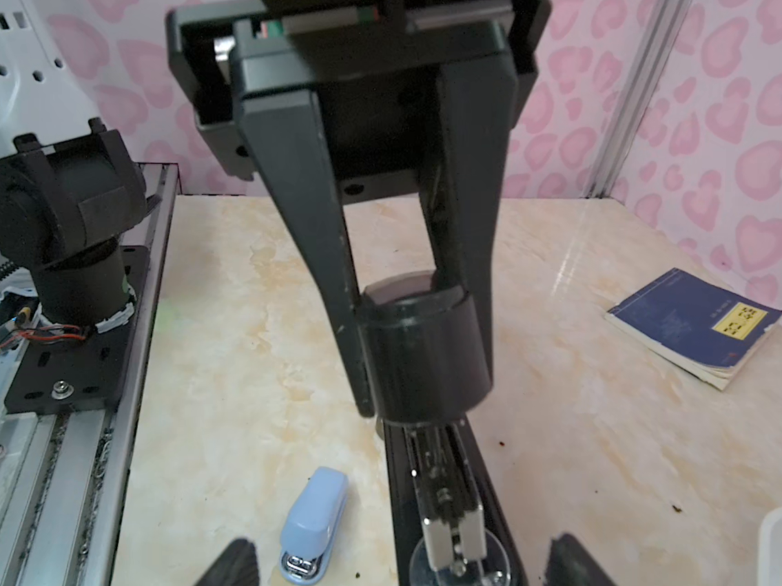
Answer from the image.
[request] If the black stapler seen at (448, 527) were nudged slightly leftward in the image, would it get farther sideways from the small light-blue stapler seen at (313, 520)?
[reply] no
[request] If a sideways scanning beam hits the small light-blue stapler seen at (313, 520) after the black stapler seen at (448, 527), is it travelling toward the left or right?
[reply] left
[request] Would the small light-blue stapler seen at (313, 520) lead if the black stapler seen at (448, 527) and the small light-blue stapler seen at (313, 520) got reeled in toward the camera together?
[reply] no
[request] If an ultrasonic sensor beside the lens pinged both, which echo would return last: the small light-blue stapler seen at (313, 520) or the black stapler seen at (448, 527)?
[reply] the small light-blue stapler
